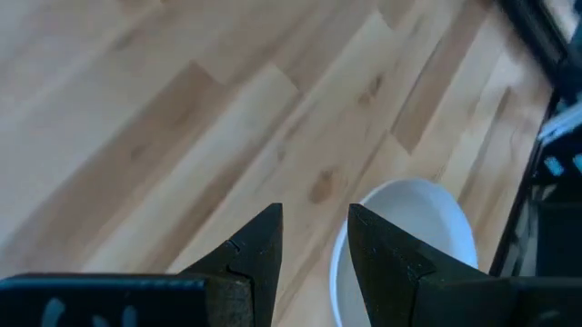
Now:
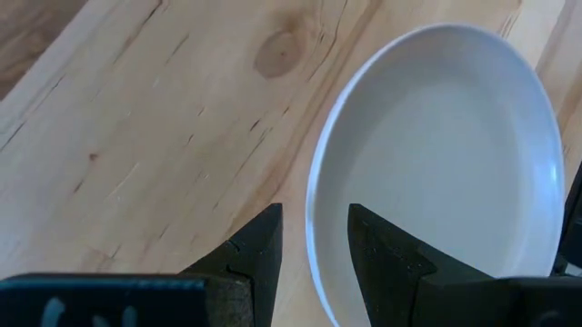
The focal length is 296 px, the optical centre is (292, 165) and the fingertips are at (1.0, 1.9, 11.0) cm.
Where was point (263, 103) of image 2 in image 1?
[310, 216]
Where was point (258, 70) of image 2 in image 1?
[310, 199]
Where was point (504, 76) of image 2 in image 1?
[439, 207]
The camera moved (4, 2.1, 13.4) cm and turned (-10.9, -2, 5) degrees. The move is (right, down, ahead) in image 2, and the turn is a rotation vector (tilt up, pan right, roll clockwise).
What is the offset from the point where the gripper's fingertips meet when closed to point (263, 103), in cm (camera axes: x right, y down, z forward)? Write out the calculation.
In image 1: (310, 216)
Lens distortion: small
Corrected for the turn = (310, 216) rotated by (10.9, 2, -5) degrees = (322, 157)
Disparity in x = 322 - 263 = 59 px
Pixels from centre = 322 - 292 = 30 px
Depth = (focal length * move right - pixels from centre * move ahead) / disparity = (296 * 4 - 30 * 13.4) / 59 = (1184 - 402) / 59 = 782 / 59 = 13.3 cm
Right of the camera = (x - centre x) * depth / focal length = (263 - 292) * 13.3 / 296 = -1.3 cm
Down from the camera = (y - centre y) * depth / focal length = (103 - 165) * 13.3 / 296 = -2.8 cm
From the fingertips = (right, down, depth) - fingertips = (-1.3, -2.8, 13.3) - (1.0, 1.9, 11.0) = (-2.3, -4.7, 2.3) cm
Would the fingertips close on that exact spot? no
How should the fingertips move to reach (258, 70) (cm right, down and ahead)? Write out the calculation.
In image 1: (310, 199)
Lens distortion: small
Corrected for the turn = (310, 199) rotated by (10.9, 2, -5) degrees = (321, 140)
Disparity in y = 140 - 70 = 70 px
Pixels from centre = 140 - 165 = -25 px
Depth = (focal length * move down - pixels from centre * move ahead) / disparity = (296 * 2.1 - (-25) * 13.4) / 70 = (621.6 - (-335)) / 70 = 956.6 / 70 = 13.7 cm
Right of the camera = (x - centre x) * depth / focal length = (258 - 292) * 13.7 / 296 = -1.6 cm
Down from the camera = (y - centre y) * depth / focal length = (70 - 165) * 13.7 / 296 = -4.4 cm
From the fingertips = (right, down, depth) - fingertips = (-1.6, -4.4, 13.7) - (1.0, 1.9, 11.0) = (-2.6, -6.3, 2.7) cm
Would the fingertips close on that exact spot? no
